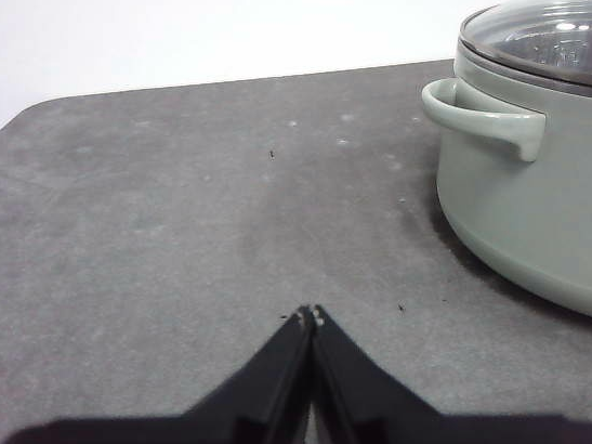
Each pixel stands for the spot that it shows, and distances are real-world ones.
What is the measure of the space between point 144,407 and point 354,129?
388 mm

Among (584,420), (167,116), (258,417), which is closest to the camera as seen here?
(258,417)

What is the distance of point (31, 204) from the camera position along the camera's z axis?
46.1 cm

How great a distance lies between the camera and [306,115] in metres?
0.607

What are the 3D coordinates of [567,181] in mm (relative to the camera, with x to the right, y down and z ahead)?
(130, -20, 234)

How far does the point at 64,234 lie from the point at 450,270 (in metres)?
0.306

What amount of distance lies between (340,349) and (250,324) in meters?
0.207

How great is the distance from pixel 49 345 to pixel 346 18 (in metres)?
0.619

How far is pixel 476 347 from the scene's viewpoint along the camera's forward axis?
0.893 ft

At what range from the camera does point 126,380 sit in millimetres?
274

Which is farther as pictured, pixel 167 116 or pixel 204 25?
pixel 204 25

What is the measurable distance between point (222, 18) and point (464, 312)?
1.932 ft

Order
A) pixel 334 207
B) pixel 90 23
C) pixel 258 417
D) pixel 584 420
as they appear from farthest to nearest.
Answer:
pixel 90 23
pixel 334 207
pixel 584 420
pixel 258 417

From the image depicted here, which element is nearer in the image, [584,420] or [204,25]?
[584,420]

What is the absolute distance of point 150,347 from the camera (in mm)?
294

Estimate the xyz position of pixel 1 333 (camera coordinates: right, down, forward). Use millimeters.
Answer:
(-184, 70, 314)

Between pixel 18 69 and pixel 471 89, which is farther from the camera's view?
pixel 18 69

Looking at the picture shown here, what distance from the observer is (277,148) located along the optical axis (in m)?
0.526

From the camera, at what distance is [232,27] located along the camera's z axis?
72.9cm

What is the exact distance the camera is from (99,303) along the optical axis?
1.086 ft

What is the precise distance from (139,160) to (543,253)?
41.1 centimetres

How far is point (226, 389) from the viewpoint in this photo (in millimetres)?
87

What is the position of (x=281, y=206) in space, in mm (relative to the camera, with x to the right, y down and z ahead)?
(-12, -14, 423)
